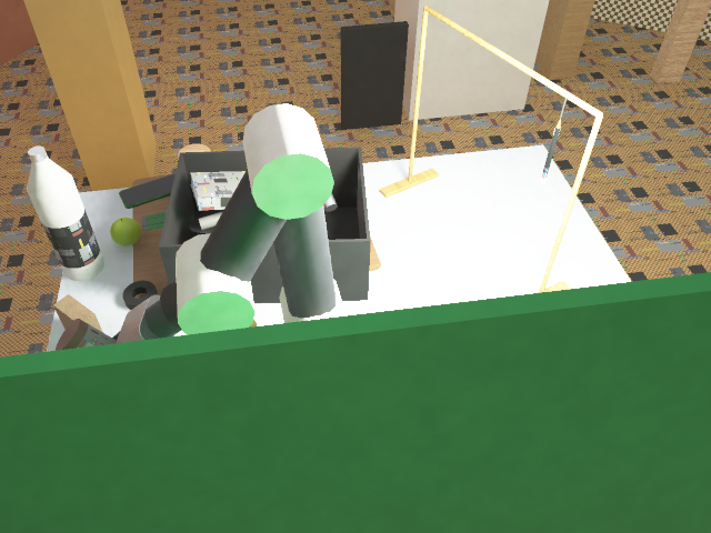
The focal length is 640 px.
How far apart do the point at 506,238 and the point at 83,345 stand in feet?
3.041

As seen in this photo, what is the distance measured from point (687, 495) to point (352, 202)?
0.903 meters

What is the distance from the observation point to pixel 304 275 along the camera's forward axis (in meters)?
0.930

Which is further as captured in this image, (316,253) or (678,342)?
(316,253)

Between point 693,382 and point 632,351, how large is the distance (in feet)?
0.370

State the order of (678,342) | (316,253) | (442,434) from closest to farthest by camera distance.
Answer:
(678,342) → (442,434) → (316,253)

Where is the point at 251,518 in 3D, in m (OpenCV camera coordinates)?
(-0.120, 0.289, 0.733)

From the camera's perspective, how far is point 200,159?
4.622 feet

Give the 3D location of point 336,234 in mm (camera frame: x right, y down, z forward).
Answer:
(-45, -72, 1466)

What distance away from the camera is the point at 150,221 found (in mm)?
1493

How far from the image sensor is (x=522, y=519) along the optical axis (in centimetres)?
86.5

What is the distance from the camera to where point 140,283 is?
1331 millimetres

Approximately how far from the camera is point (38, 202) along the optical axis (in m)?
1.202

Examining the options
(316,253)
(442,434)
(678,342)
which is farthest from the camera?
(316,253)

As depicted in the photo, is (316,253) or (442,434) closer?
(442,434)

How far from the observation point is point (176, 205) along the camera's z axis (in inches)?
51.85

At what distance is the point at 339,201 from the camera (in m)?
1.520

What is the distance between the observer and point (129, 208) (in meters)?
1.522

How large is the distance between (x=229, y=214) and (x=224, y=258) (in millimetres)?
57

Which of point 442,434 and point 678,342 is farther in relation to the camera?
point 442,434

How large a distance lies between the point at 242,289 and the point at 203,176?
575mm

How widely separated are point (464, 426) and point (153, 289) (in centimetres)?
85.7

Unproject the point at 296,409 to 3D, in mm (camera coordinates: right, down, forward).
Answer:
(-55, 130, 584)
